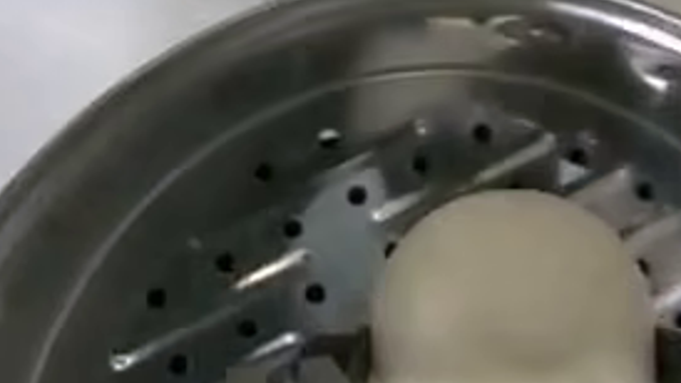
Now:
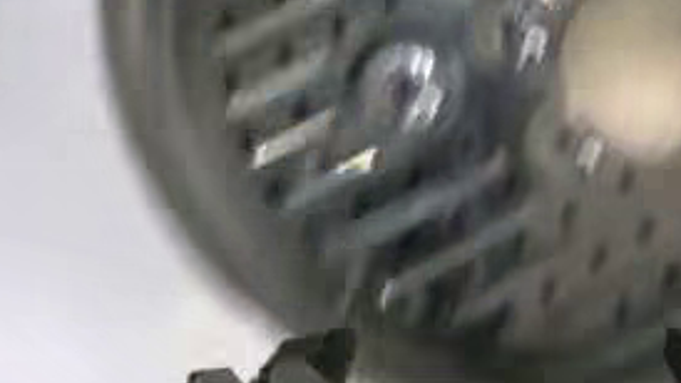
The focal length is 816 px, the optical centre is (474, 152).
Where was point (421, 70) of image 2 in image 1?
out of view
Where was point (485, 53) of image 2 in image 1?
out of view
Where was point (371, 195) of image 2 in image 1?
out of view
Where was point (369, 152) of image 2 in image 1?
out of view
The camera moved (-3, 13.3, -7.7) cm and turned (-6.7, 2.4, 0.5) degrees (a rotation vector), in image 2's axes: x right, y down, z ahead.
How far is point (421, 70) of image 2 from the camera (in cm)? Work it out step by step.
Match in image 1: out of view, so can't triangulate
Depth by eye ≈ 34.8 cm
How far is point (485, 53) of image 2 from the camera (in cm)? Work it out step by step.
Match in image 1: out of view, so can't triangulate
Depth by eye ≈ 35.2 cm
